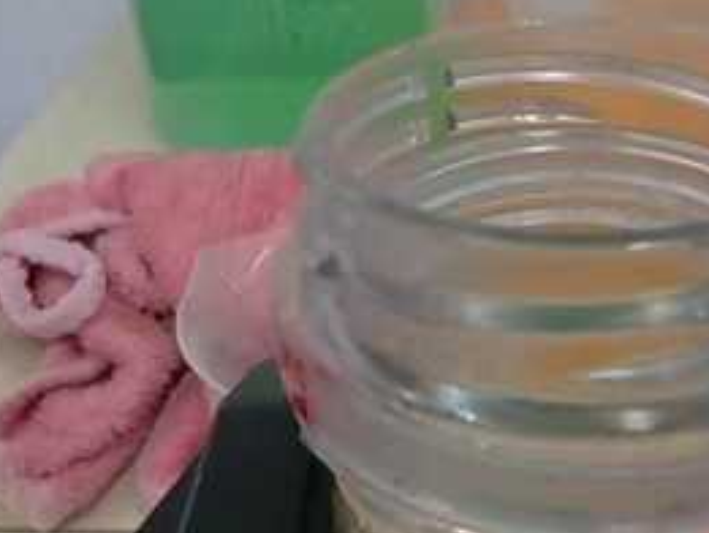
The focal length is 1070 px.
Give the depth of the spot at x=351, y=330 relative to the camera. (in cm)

6.4 centimetres

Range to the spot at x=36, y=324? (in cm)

32.8 centimetres

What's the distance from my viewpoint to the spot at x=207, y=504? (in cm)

6.8 centimetres

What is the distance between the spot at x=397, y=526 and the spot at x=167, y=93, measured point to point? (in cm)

41.6 centimetres

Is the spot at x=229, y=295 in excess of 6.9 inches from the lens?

Yes

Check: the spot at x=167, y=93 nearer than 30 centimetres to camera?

No

